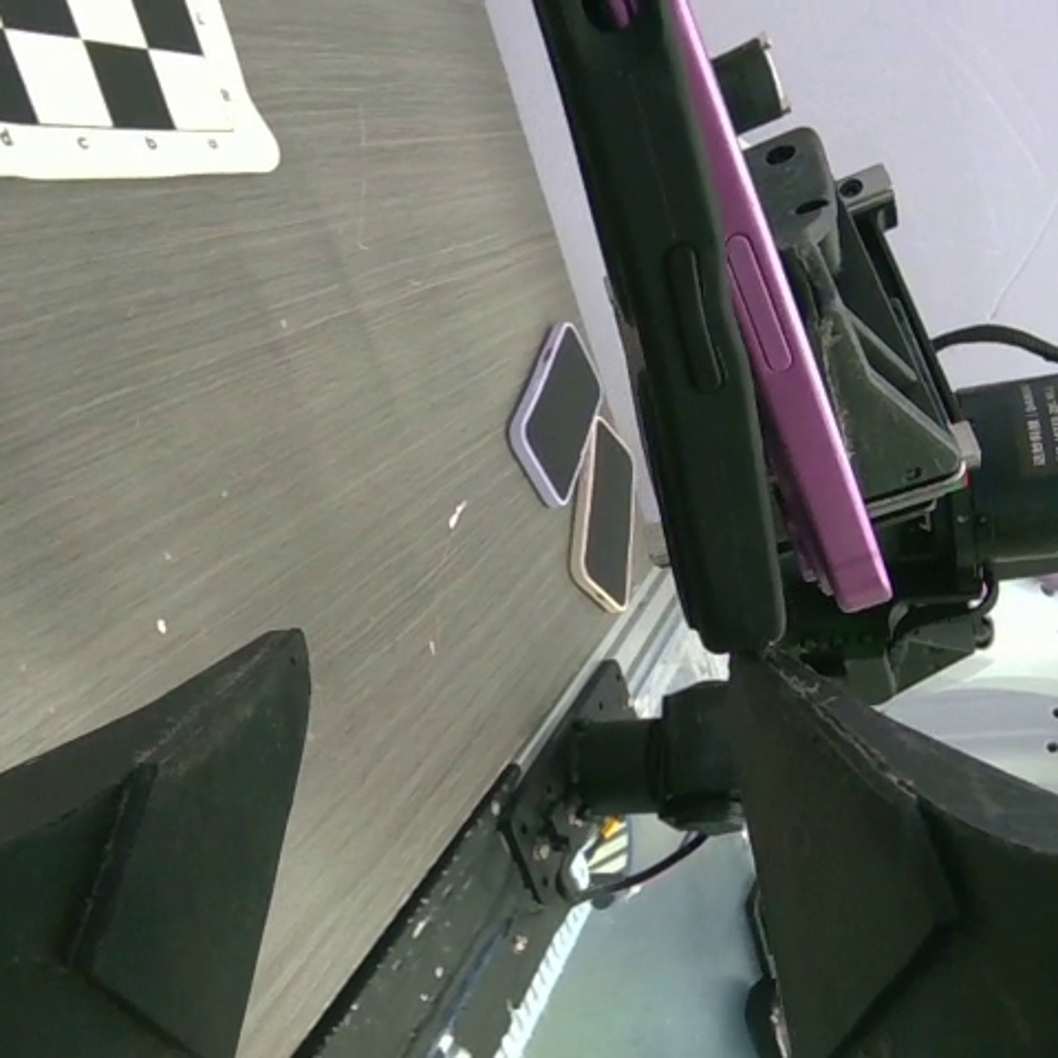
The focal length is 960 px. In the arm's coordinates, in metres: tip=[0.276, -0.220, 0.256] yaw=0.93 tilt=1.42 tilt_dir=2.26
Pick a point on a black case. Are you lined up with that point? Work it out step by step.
Black case: pixel (618, 67)
Spot straight below the gripper: (510, 648)
Offset right in the image ≈ -0.056 m (measured parallel to the ground, though from here the point appears right of the landing spot)
Offset up in the image ≈ 0.040 m
Image right, in the arm's axes = (cos(yaw), sin(yaw)) = (cos(0.93), sin(0.93)) = (0.598, 0.802)
Image up, in the arm's axes = (-sin(yaw), cos(yaw)) = (-0.802, 0.598)
Move = offset right × image right + offset up × image up = -0.056 × (0.598, 0.802) + 0.040 × (-0.802, 0.598) = (-0.066, -0.021) m
Target = tip + move = (0.276, -0.220) + (-0.066, -0.021) = (0.210, -0.241) m
Length of the move = √((-0.066)² + (-0.021)²) = 0.069 m
Lined up (within 0.02 m)? 0.069 ≥ 0.02, so no
